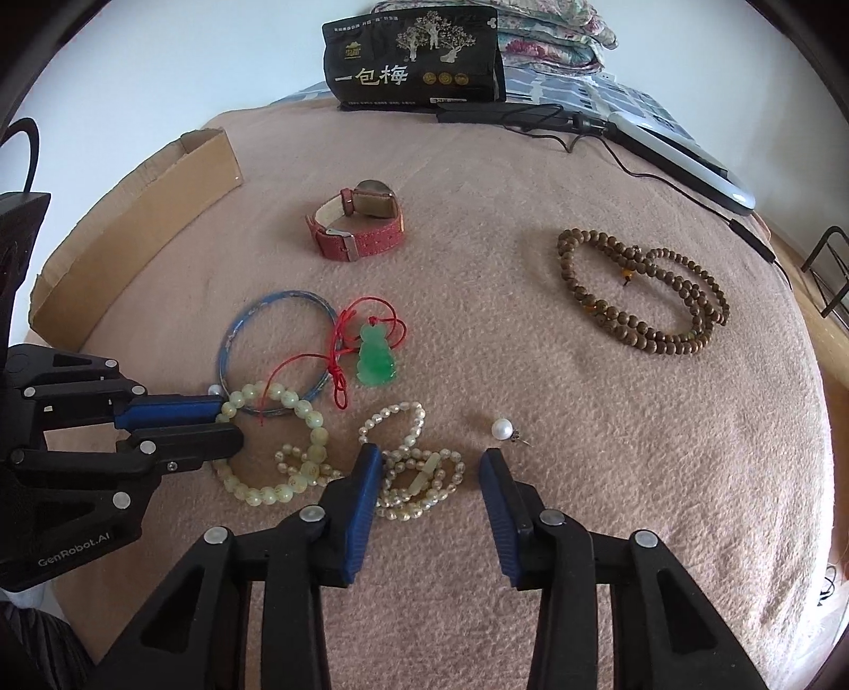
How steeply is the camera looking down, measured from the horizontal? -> 57 deg
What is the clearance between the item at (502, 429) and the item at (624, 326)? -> 71 millimeters
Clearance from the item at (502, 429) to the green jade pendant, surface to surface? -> 46 millimeters
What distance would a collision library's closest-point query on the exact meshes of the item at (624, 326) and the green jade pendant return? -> 92 millimeters
